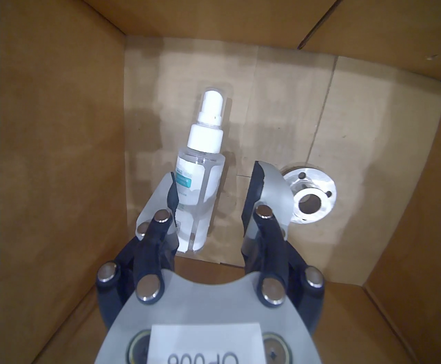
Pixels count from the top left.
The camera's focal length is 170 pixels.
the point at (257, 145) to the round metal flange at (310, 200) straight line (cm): 7.1
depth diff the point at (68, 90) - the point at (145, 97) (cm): -4.6
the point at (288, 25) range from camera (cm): 10.0
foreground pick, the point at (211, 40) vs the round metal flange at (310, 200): point at (211, 40)
